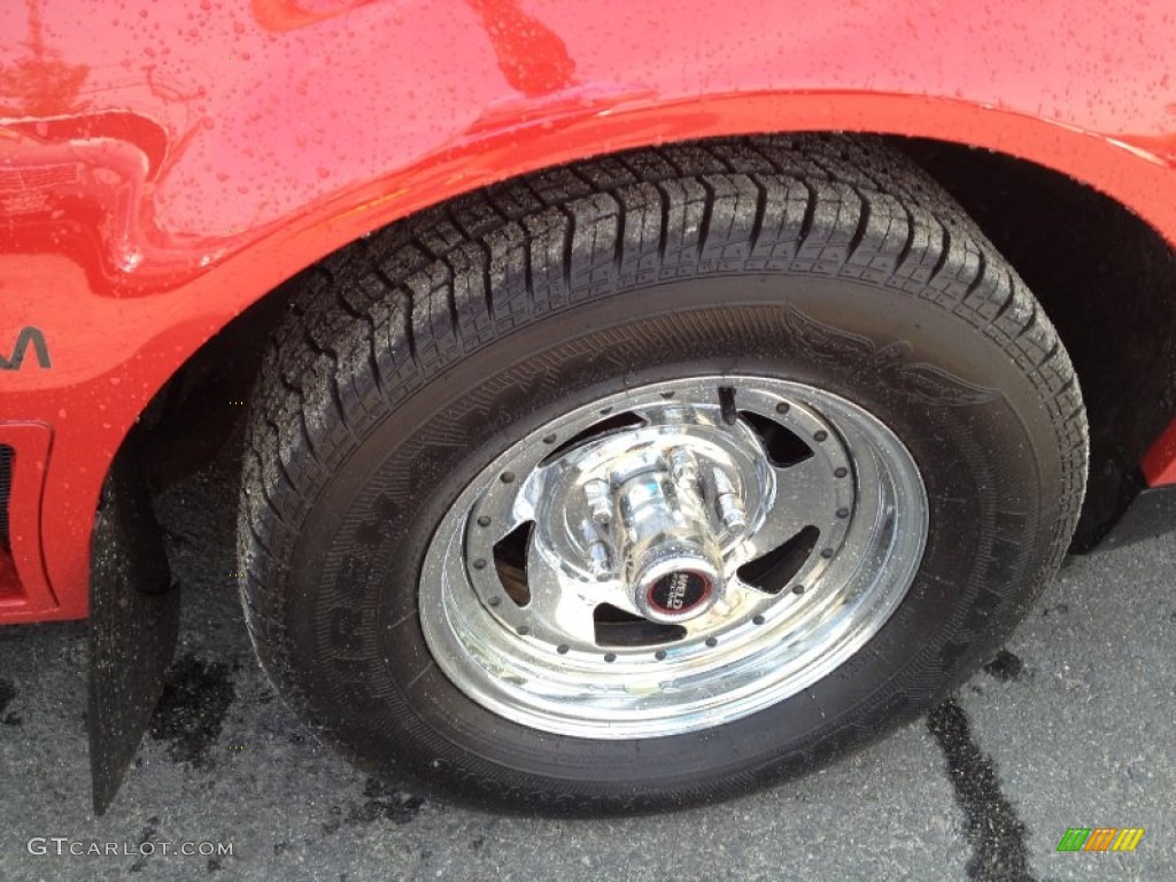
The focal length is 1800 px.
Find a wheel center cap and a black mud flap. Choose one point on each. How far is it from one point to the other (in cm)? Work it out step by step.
Wheel center cap: pixel (667, 528), depth ≈ 143.5 cm
Black mud flap: pixel (128, 621), depth ≈ 143.3 cm
Gap in the image plane ≈ 43.7 cm
Depth gap = 143.5 − 143.3 = 0.2 cm
Total distance = √(gap in the image plane² + depth gap²) = √(43.7² + 0.2²) = 43.7 cm
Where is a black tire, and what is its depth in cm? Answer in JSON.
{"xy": [609, 326], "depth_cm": 123.0}
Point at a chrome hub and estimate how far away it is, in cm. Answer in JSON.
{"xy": [674, 556], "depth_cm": 142.2}
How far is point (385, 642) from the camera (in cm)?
137.7
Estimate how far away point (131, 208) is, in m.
1.148
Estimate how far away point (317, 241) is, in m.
1.161
